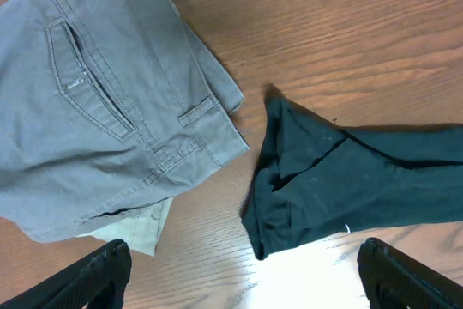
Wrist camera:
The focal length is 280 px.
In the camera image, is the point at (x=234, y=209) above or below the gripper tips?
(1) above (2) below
1
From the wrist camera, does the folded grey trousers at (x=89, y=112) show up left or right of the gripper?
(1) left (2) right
1
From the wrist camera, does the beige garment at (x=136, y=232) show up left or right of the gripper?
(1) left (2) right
1
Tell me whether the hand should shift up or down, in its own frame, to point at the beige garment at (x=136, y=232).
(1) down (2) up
1
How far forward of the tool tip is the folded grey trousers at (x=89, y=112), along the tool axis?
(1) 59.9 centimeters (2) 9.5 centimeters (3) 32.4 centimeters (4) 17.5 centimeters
4
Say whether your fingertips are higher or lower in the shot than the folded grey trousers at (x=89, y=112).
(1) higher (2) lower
2
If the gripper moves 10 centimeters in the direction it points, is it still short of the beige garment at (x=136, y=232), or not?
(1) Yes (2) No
1
